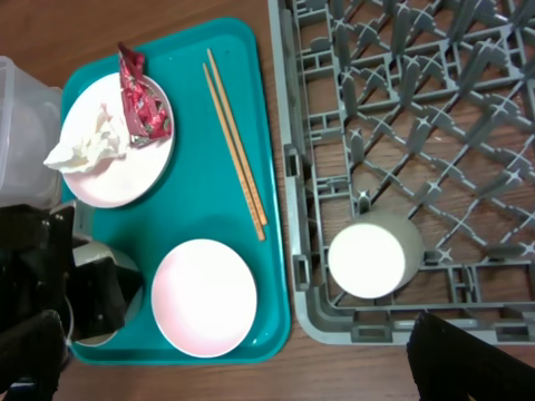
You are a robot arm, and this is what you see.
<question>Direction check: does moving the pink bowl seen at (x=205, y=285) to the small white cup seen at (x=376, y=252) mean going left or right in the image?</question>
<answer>Right</answer>
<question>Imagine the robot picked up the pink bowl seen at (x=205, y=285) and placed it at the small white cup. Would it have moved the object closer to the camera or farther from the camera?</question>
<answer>Closer</answer>
